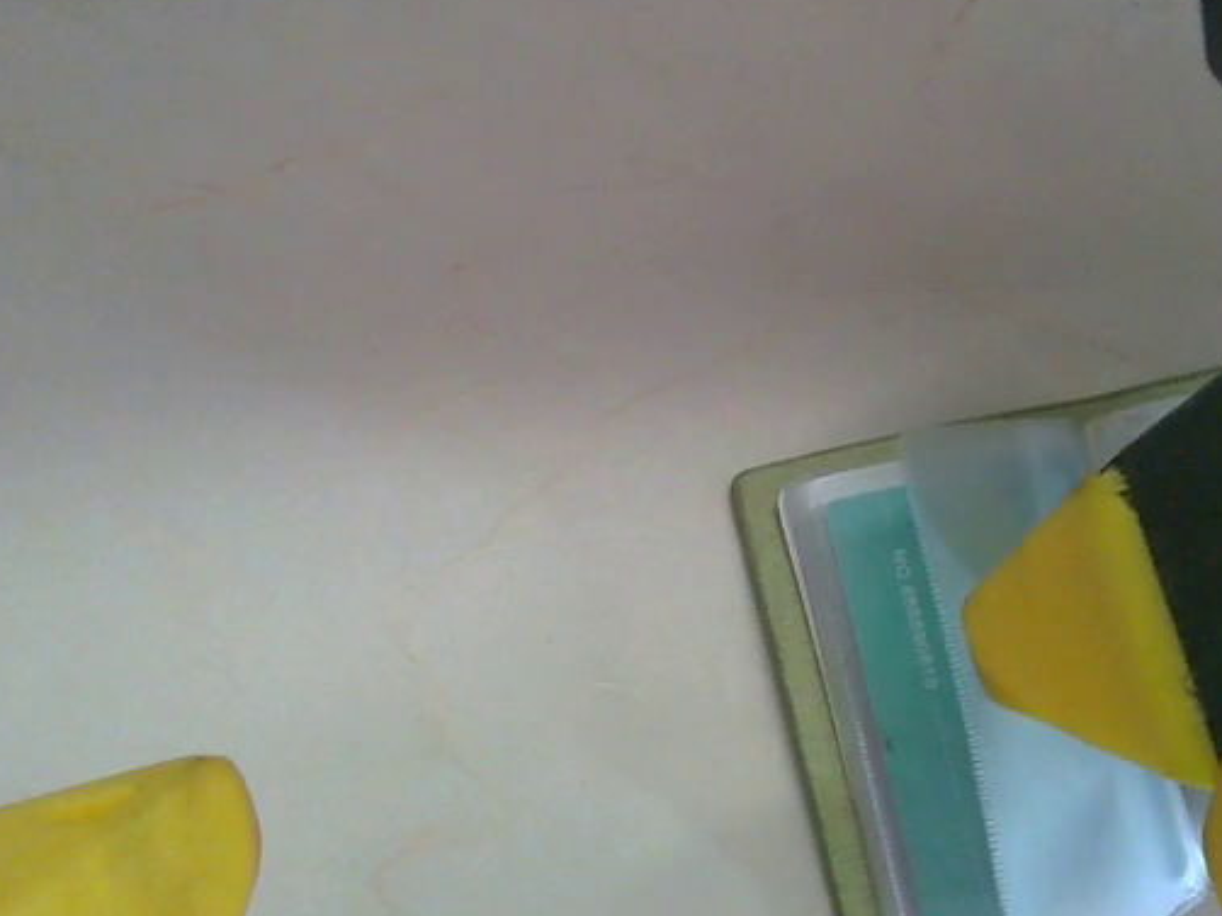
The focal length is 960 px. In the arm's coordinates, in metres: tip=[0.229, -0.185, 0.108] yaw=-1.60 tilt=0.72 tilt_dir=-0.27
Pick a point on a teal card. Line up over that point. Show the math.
Teal card: pixel (892, 608)
Spot straight below the gripper: (630, 747)
Gap right in the picture ≈ 0.049 m
Gap up in the picture ≈ 0.025 m
Picture right, in the arm's axes = (cos(yaw), sin(yaw)) = (cos(-1.60), sin(-1.60)) = (-0.029, -1.000)
Picture up, in the arm's axes = (-sin(yaw), cos(yaw)) = (1.000, -0.029)
Move = gap right * picture right + gap up * picture up = 0.049 * (-0.029, -1.000) + 0.025 * (1.000, -0.029) = (0.024, -0.050) m
Goal = tip + move = (0.229, -0.185) + (0.024, -0.050) = (0.253, -0.235) m
Distance to move = sqrt(0.024^2 + (-0.050)^2) = 0.055 m
Lined up before the move (within 0.02 m)? 0.055 >= 0.02, so no
